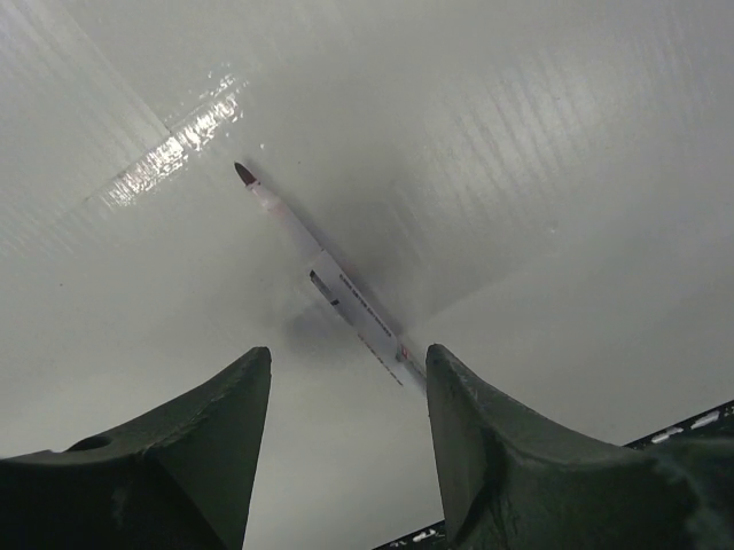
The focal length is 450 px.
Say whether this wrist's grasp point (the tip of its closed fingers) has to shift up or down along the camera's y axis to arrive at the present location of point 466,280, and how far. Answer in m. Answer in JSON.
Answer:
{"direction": "up", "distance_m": 0.024}

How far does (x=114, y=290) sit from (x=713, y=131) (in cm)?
19.7

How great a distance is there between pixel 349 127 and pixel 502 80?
45 millimetres

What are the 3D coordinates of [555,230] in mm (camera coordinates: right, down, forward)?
(60, -16, 147)

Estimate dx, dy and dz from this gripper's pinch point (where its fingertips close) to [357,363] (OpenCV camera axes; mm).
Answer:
(2, 7, 22)

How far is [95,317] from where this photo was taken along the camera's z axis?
154 millimetres

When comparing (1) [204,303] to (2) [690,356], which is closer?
(1) [204,303]

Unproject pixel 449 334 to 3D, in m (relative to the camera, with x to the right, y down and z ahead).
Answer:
(0.028, 0.020, 0.166)

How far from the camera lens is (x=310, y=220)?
0.140 m

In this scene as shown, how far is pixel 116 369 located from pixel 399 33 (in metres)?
0.150

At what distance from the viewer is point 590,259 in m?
0.153

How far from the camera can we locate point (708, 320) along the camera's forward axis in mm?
170

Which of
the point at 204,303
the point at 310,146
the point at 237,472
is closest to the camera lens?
the point at 237,472

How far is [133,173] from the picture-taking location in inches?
5.10

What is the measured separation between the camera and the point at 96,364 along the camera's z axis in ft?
0.537

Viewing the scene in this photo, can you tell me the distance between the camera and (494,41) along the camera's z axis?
4.64 inches

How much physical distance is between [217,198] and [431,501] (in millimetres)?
174

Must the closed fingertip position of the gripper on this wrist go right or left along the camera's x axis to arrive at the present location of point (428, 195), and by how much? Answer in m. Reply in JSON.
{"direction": "right", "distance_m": 0.025}

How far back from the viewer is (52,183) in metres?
0.130

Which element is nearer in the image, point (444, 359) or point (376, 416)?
point (444, 359)

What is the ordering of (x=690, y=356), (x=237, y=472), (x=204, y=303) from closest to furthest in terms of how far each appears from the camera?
(x=237, y=472), (x=204, y=303), (x=690, y=356)

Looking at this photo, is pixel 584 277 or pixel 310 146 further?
pixel 584 277

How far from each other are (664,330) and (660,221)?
49mm

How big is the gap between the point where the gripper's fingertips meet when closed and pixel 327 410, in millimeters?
46

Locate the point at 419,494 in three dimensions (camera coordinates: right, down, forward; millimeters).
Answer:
(22, 104, 214)

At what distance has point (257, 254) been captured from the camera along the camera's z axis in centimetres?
14.5

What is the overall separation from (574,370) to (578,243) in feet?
0.191
